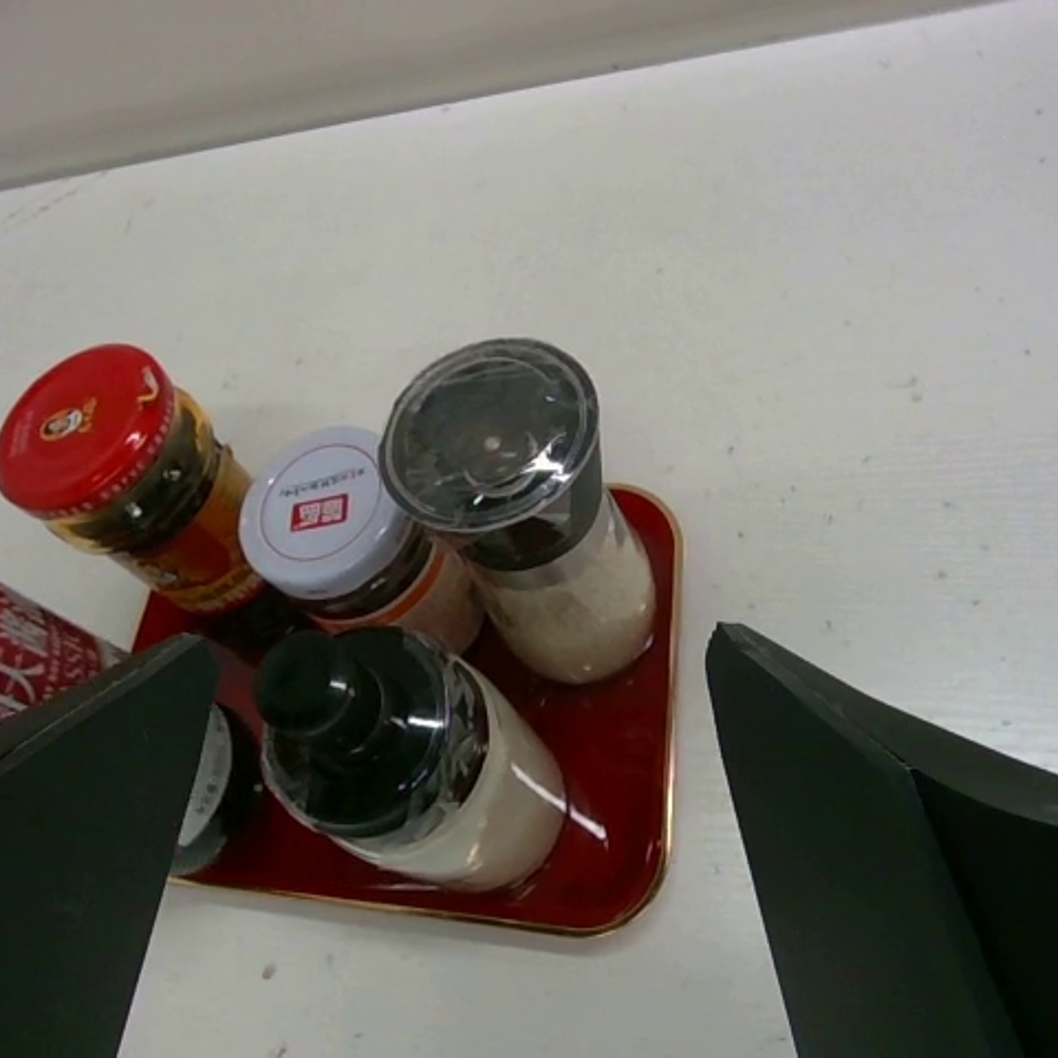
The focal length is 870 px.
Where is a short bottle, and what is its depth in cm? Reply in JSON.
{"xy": [397, 750], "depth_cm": 21.6}
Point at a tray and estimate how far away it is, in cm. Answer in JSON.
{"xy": [607, 732], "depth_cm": 31.8}
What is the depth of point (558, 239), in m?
0.45
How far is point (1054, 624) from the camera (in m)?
0.29
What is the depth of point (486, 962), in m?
0.30
